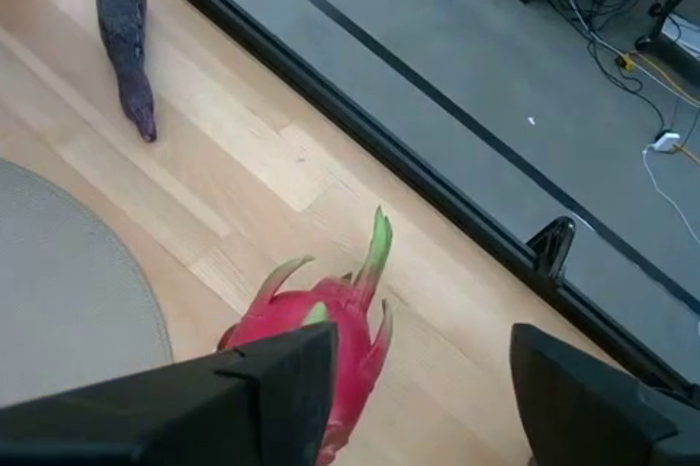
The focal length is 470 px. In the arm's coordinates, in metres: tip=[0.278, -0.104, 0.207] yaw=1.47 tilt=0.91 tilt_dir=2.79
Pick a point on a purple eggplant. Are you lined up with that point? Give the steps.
Purple eggplant: pixel (138, 106)
Where the gripper would land if it went straight down: (299, 454)
Error right in the image ~ -0.144 m
Error up in the image ~ 0.237 m
Image right, in the arm's axes = (cos(yaw), sin(yaw)) = (cos(1.47), sin(1.47)) = (0.101, 0.995)
Image up, in the arm's axes = (-sin(yaw), cos(yaw)) = (-0.995, 0.101)
Move = error right * image right + error up * image up = -0.144 * (0.101, 0.995) + 0.237 * (-0.995, 0.101) = (-0.250, -0.119) m
Goal = tip + move = (0.278, -0.104) + (-0.250, -0.119) = (0.028, -0.223) m
Distance to move = sqrt((-0.250)**2 + (-0.119)**2) = 0.277 m
Lined up (within 0.02 m)? 0.277 >= 0.02, so no
